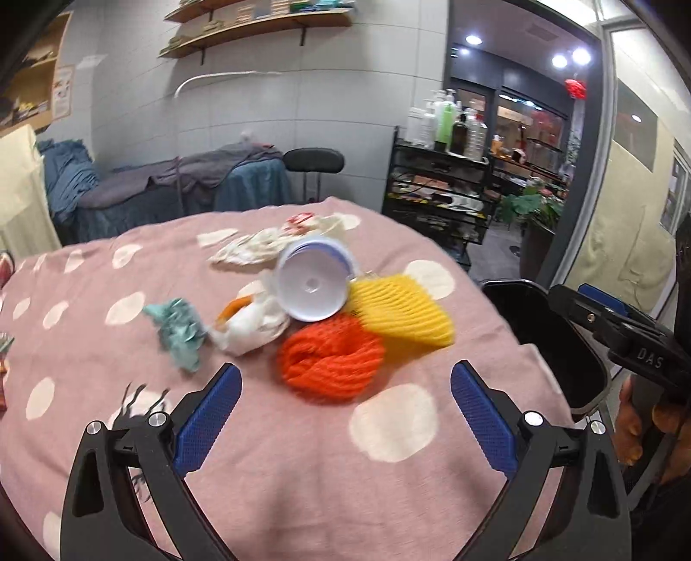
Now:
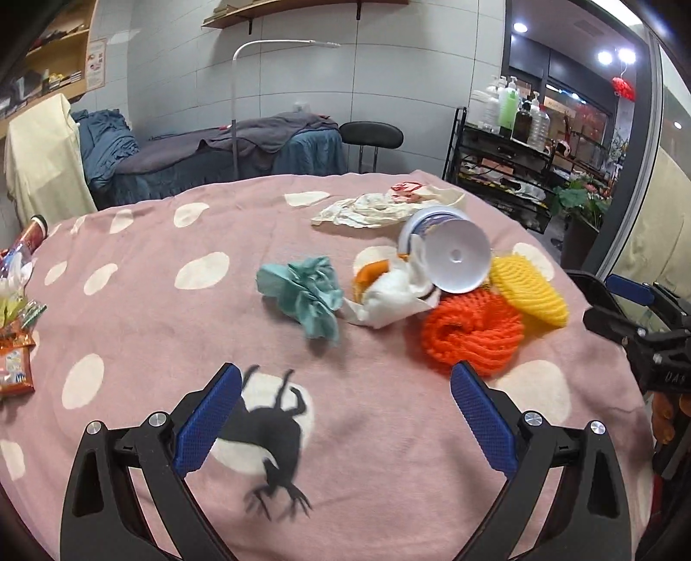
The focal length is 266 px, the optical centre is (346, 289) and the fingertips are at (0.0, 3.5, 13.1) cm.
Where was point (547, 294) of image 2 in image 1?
[425, 313]
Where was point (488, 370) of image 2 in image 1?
[344, 395]
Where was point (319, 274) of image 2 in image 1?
[177, 312]
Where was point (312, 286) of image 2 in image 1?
[173, 322]
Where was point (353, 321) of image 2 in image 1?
[220, 349]
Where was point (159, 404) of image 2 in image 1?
[87, 414]
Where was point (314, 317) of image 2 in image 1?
[173, 347]
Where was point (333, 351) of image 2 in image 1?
[199, 374]
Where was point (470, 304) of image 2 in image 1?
[324, 331]
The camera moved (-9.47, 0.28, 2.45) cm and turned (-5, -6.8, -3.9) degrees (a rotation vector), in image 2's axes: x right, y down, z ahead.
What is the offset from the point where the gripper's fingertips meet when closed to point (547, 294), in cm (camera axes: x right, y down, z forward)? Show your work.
In image 1: (425, 313)
Lens distortion: too large to triangulate
Estimated depth ≈ 19.9 cm
Right of the camera ≈ 19.1 cm
Down from the camera ≈ 0.5 cm
From the fingertips = (right, down, depth) − fingertips = (19.1, 0.5, 19.9) − (0.0, 3.5, 13.1) = (19.1, -3.0, 6.8) cm
Is that point where the fingertips would close? no
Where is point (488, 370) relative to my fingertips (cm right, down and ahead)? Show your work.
In image 1: (344, 395)
Lens distortion: too large to triangulate
Estimated depth ≈ 17.7 cm
Right of the camera ≈ 10.9 cm
Down from the camera ≈ 6.3 cm
From the fingertips = (right, down, depth) − fingertips = (10.9, 6.3, 17.7) − (0.0, 3.5, 13.1) = (10.9, 2.8, 4.6) cm
Is that point where the fingertips would close? no
